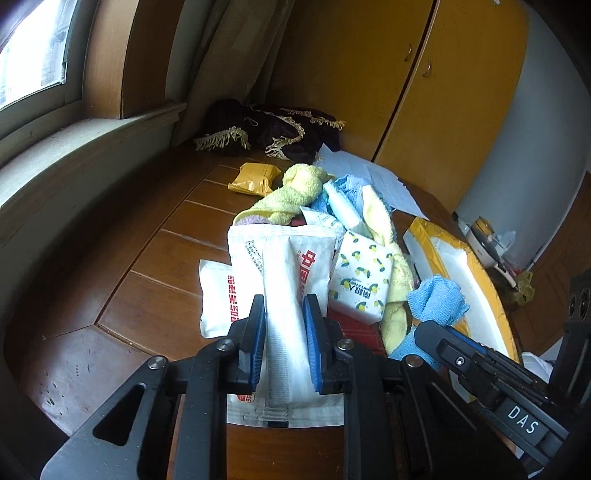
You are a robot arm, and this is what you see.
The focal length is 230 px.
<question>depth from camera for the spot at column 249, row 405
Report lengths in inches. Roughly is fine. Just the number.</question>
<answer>4</answer>
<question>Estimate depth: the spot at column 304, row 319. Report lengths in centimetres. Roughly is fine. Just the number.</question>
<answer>11</answer>
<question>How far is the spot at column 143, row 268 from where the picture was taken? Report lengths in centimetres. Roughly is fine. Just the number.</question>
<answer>19</answer>
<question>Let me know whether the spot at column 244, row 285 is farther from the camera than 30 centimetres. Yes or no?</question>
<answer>No.</answer>
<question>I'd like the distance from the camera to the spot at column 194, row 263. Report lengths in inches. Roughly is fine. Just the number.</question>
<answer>8</answer>
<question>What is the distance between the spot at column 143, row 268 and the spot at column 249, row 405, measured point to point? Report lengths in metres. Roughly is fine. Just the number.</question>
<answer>0.16</answer>
